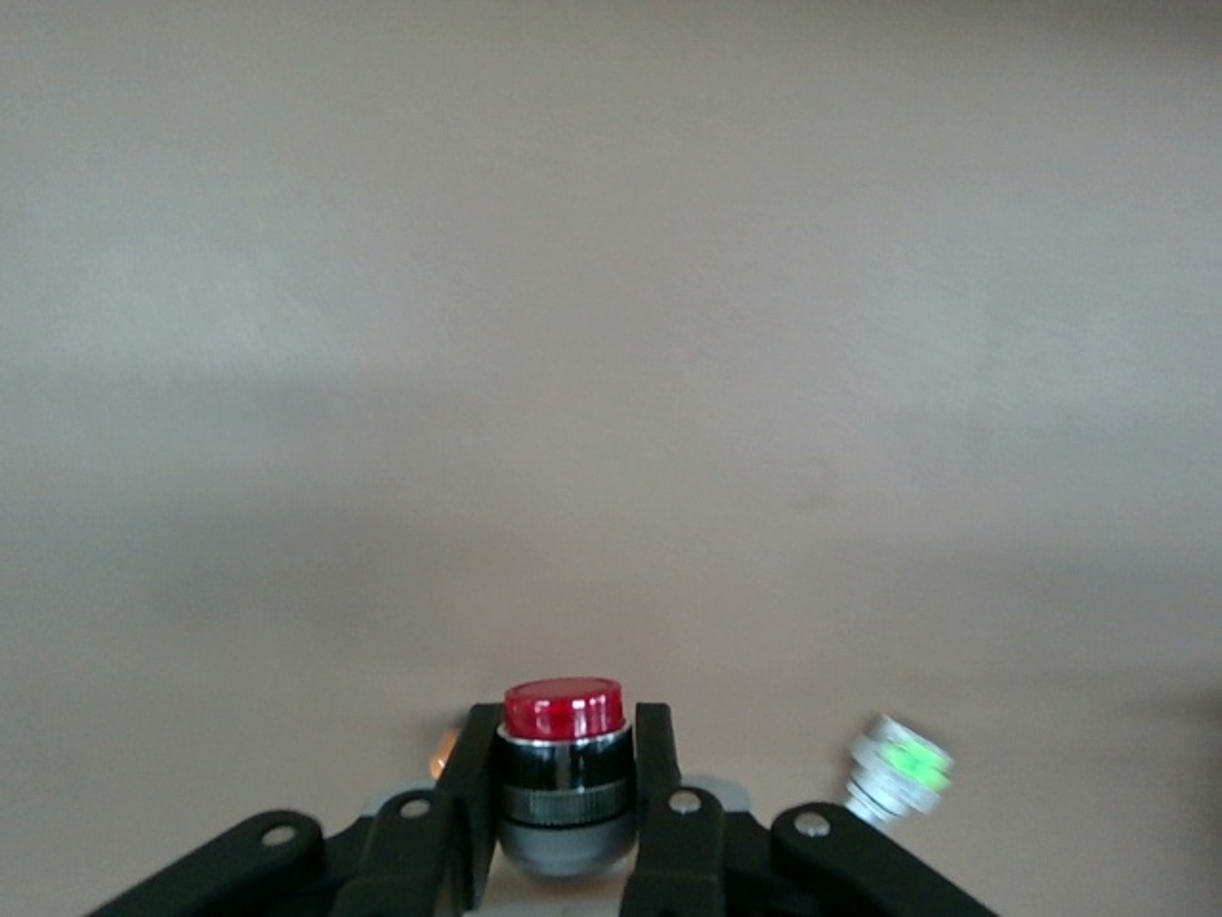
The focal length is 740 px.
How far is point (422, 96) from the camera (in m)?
0.403
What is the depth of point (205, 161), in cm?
40.9
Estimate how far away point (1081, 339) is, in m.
0.419
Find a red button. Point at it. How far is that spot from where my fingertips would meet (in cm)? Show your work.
Where the fingertips would meet: at (570, 746), depth ≈ 16.4 cm
Red button: at (554, 707), depth ≈ 13.3 cm
Ahead = object depth − fingertip depth = 13.3 − 16.4 = -3.1 cm
Right of the fingertips ≈ -0.1 cm
Down from the fingertips ≈ -1.9 cm
Distance = √(ahead² + right² + down²) = √((-3.1)² + (-0.1)² + (-1.9)²) = 3.6 cm
